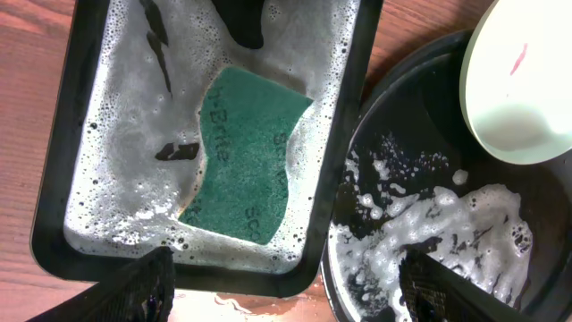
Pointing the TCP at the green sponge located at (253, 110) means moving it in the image up.
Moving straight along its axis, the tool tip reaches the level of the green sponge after 12.7 centimetres.
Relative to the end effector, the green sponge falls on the left.
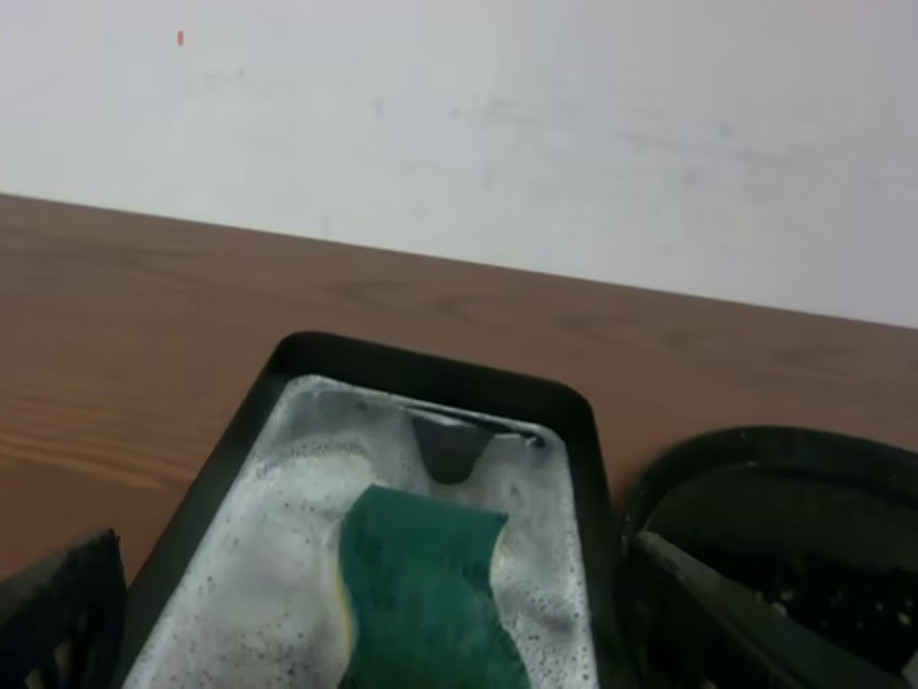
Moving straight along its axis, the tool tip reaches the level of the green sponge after 12.9 centimetres.
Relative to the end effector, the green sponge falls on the right.
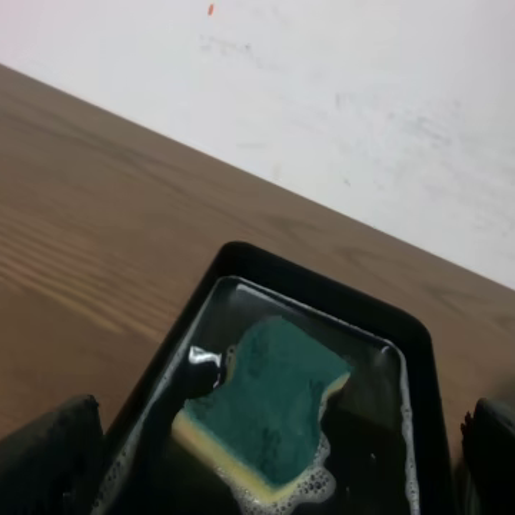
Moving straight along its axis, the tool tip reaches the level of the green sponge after 11.3 centimetres.
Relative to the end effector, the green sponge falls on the left.
